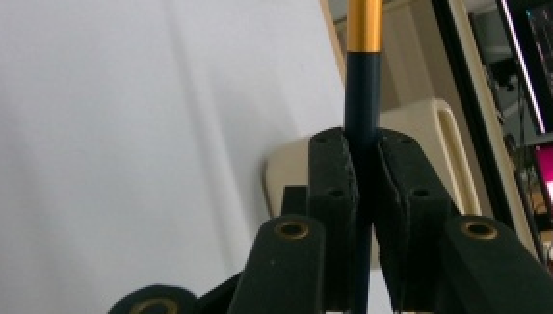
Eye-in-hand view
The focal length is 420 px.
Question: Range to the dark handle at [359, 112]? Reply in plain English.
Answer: Estimated at 0.09m.

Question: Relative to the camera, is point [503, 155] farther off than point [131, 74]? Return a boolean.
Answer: True

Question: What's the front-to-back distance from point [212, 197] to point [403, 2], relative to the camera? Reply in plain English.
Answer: Close to 1.13m.

